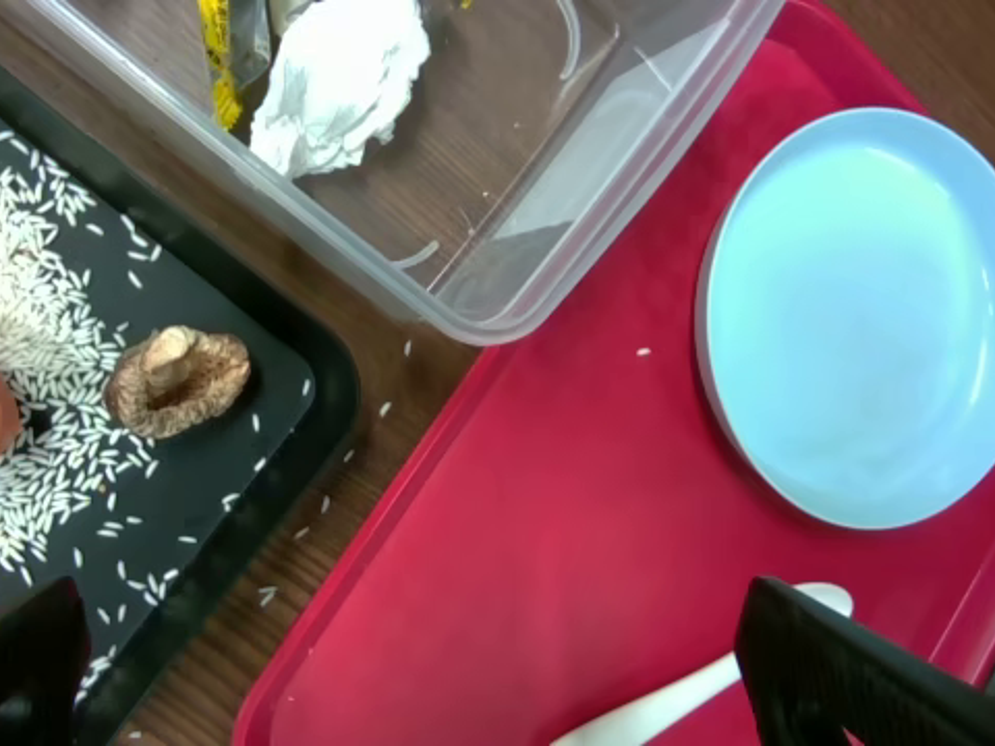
the pale blue plate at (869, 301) left/right of gripper ... Right
the black tray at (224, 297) left/right of gripper ... Left
the black tray forward offset from the gripper tips along the gripper's axis ... 160 mm
